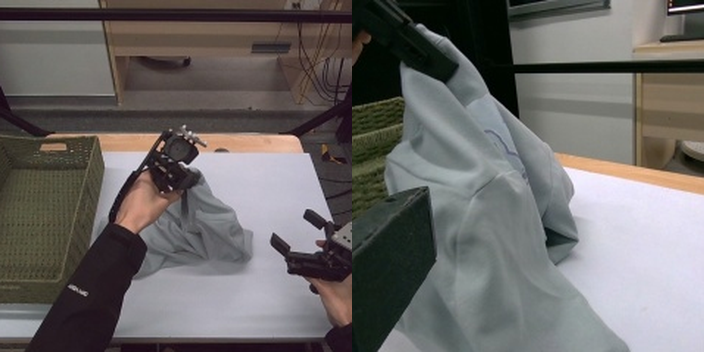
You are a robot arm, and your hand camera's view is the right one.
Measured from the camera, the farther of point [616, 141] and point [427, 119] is point [616, 141].
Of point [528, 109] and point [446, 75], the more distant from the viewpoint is point [528, 109].
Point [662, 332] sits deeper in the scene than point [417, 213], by 15 cm.
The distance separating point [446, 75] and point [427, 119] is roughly 4 cm.
